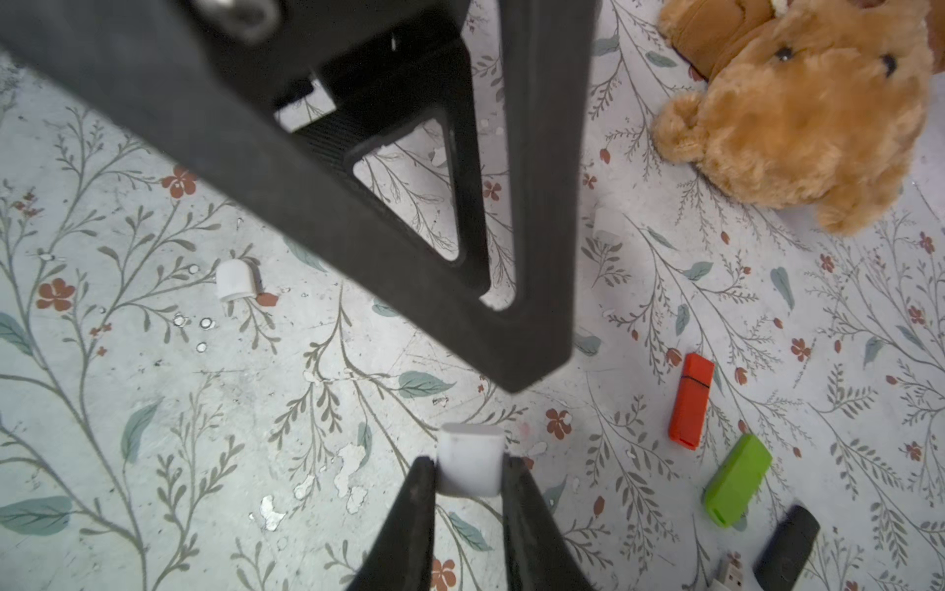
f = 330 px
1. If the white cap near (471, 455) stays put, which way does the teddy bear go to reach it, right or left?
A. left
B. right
A.
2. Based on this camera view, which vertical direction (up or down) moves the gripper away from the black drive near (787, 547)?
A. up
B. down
A.
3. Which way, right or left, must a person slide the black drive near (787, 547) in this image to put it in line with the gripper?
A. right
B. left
B.
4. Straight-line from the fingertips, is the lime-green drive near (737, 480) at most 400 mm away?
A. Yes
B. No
A.
